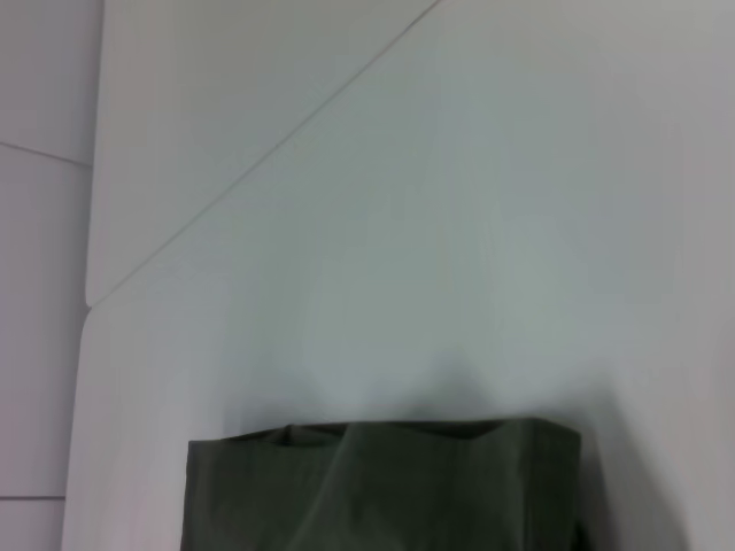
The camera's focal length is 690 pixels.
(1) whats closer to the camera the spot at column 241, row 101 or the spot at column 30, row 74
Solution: the spot at column 241, row 101
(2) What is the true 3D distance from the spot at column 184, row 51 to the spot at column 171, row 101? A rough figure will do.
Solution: approximately 48 mm
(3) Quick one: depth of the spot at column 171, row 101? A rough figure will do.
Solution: approximately 665 mm
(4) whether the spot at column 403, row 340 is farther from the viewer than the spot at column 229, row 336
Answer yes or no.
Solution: no
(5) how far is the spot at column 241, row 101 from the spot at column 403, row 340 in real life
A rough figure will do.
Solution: approximately 286 mm
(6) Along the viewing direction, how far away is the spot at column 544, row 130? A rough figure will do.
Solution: approximately 287 mm
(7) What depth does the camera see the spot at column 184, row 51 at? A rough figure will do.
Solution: approximately 659 mm
